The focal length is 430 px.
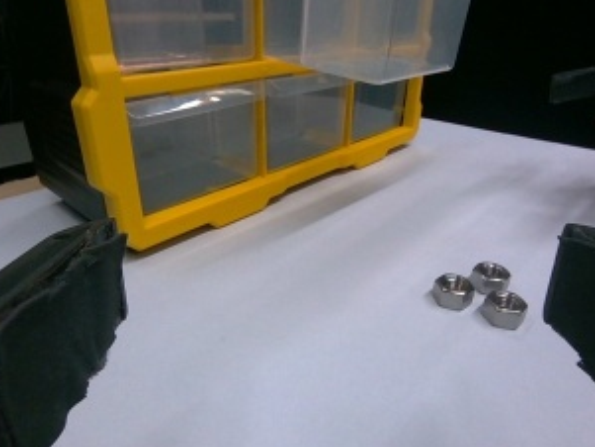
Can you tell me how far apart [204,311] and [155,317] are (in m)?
0.03

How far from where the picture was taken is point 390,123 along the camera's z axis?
1.667ft

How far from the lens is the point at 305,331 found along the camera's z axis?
24.1 cm

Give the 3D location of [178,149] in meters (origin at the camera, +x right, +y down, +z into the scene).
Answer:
(-0.085, -0.053, 0.308)

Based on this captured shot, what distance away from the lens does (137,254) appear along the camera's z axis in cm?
30.3

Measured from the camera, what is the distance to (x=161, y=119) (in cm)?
27.6

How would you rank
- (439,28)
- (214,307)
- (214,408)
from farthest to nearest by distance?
1. (439,28)
2. (214,307)
3. (214,408)

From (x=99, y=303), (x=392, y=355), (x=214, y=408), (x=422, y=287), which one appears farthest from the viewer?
(x=422, y=287)

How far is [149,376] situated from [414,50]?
0.844 feet

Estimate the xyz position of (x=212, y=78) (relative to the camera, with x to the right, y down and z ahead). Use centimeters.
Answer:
(-5.9, -10.2, 29.9)

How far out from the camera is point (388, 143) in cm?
49.1

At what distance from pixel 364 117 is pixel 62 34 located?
300 millimetres

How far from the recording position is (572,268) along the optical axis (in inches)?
3.31

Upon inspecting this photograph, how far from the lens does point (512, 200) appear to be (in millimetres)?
400

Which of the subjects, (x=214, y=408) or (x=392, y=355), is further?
(x=392, y=355)

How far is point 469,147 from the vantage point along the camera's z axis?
533mm

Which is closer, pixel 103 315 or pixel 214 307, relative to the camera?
pixel 103 315

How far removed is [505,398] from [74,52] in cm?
29.7

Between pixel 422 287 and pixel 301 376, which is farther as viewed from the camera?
pixel 422 287

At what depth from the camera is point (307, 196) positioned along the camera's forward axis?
39.7 centimetres

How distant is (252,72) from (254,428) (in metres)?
0.24

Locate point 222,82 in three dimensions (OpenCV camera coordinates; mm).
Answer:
(-54, -101, 305)

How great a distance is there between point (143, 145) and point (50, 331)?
0.24m
